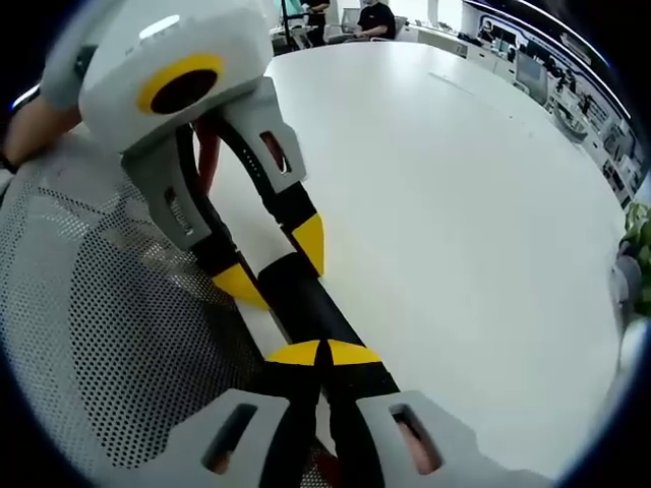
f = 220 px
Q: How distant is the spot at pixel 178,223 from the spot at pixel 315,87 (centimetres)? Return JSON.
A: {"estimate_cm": 40.0}
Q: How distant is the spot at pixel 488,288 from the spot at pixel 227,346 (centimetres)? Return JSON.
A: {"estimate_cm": 23.1}
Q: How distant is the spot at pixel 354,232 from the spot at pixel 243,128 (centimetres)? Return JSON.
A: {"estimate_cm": 12.6}
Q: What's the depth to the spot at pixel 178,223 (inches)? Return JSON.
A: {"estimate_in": 3.8}
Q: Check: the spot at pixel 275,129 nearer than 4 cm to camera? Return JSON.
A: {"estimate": false}
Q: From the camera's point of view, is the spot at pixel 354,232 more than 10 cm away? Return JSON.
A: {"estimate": true}
